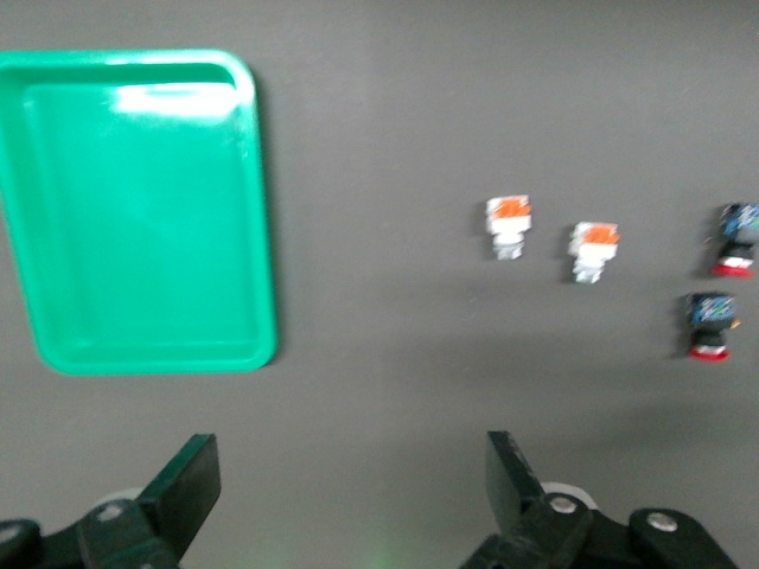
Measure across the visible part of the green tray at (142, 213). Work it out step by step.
True size ≈ 33.6 cm
Edges: (135, 51), (141, 373)
Size in pixels = √((141 − 135)² + (373 − 51)²) = 322 px
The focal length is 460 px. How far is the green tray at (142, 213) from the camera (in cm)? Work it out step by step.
Depth = focal length × true size / size in pixels = 460 × 33.6 / 322 = 48.0 cm
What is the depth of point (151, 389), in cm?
55.2
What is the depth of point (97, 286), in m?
0.52
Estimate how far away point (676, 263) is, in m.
0.52
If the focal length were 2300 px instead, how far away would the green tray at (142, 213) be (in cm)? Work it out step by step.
Depth = focal length × true size / size in pixels = 2300 × 33.6 / 322 = 240.0 cm
